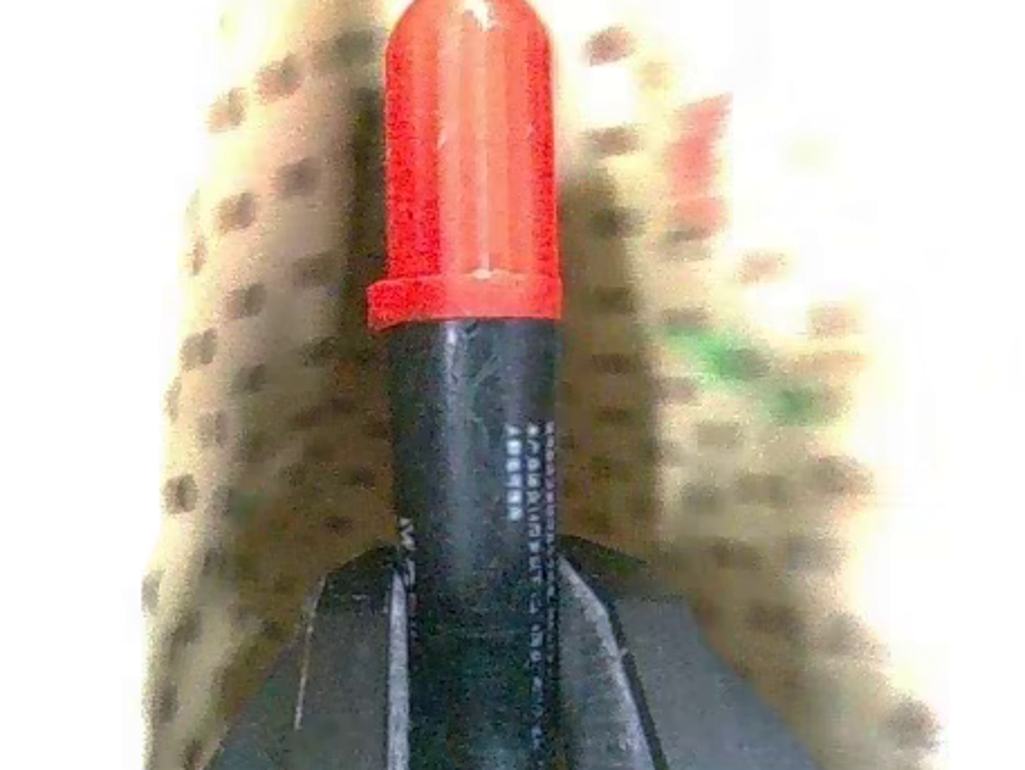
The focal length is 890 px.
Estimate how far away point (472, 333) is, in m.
0.082
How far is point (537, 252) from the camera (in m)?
0.083
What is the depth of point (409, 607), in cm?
8.7
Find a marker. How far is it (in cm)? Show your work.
Location: (463, 308)
Edge pixels: (398, 508), (555, 506)
Span in pixels = sqrt((555 - 398)^2 + (508 - 506)^2) = 157 px
Actual span: about 1.5 cm
Depth = focal length * actual span / span in pixels = 890 * 1.5 / 157 = 8.5 cm
